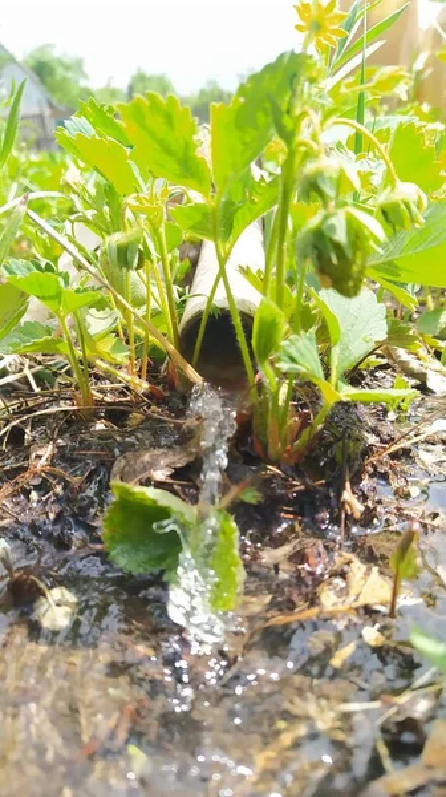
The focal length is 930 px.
The breadth of the white pipe is about 2 in.
Physically, the thin green stem at (232, 308) is about 4 in in length.
At its longest, the green leaf at (251, 117) measures roughly 3 in.
Looking at the thin green stem at (232, 308) and the white pipe, what sits nearer the lens is the thin green stem.
